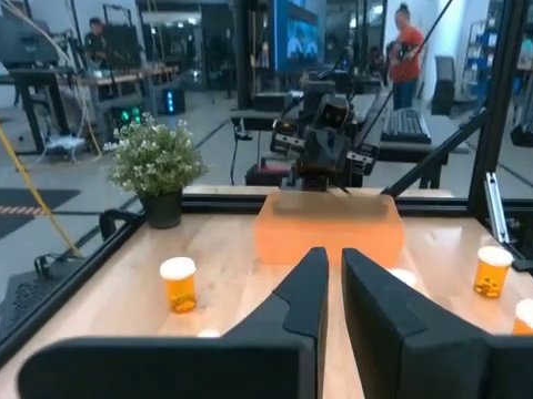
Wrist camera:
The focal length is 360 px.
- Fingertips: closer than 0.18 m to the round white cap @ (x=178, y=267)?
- no
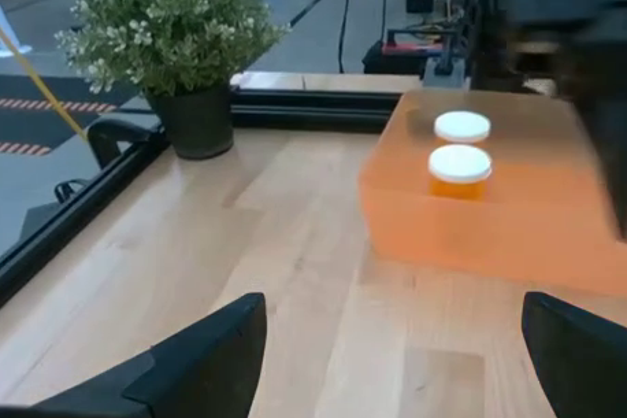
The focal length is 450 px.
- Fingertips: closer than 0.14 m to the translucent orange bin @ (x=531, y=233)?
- no
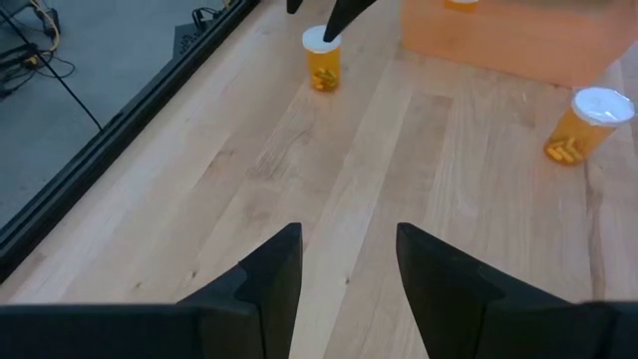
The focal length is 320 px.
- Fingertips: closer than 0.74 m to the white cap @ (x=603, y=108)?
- yes
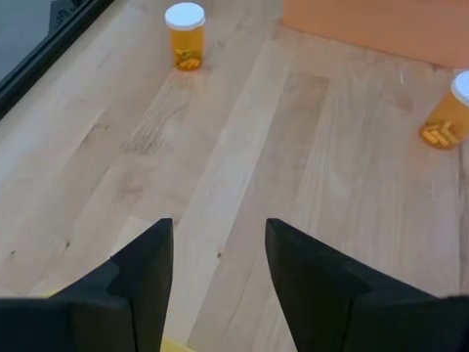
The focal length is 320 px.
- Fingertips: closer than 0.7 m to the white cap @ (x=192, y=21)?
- yes
